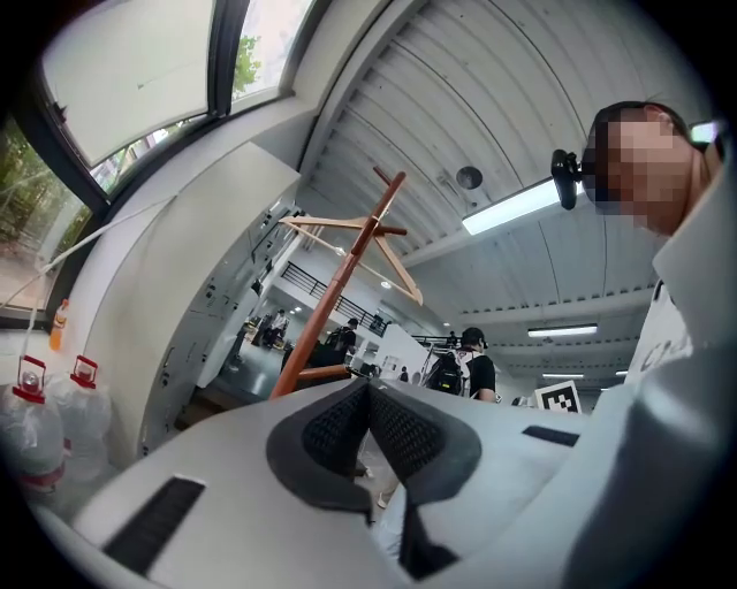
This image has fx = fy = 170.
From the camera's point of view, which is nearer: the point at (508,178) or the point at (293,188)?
The closer one is the point at (293,188).
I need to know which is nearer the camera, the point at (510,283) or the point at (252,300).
The point at (252,300) is closer to the camera.
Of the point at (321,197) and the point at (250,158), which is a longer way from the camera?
The more distant is the point at (321,197).
